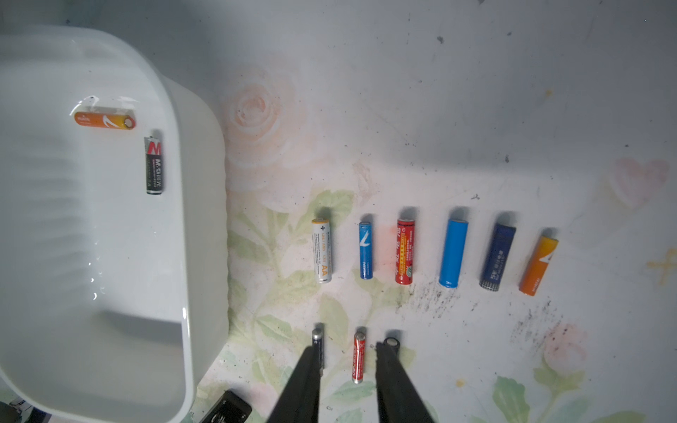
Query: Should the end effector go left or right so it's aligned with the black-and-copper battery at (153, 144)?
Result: Left.
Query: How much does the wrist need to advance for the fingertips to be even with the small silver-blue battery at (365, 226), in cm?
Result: 10.0 cm.
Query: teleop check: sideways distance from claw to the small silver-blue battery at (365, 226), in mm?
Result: 18 mm right.
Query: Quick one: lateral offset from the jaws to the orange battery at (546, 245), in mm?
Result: 149 mm right.
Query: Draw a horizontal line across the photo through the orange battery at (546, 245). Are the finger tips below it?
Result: Yes.
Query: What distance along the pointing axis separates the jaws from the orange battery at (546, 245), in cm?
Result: 8.5 cm.
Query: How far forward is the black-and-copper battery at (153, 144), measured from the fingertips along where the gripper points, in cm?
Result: 13.2 cm.
